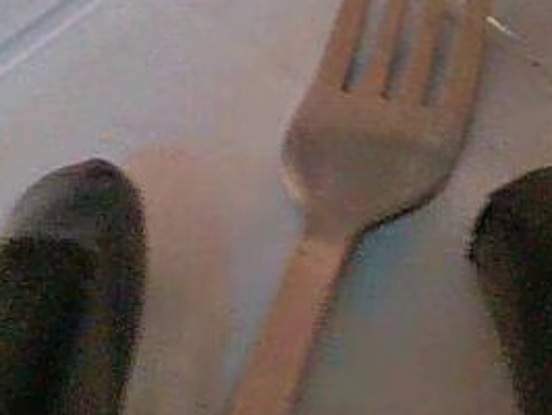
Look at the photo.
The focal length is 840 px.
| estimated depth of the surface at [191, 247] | 11.6cm |
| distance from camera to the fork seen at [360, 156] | 11.3cm |
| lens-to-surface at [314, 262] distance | 11.0cm |
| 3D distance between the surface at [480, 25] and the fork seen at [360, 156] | 2.9cm |
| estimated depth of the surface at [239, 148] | 12.3cm |
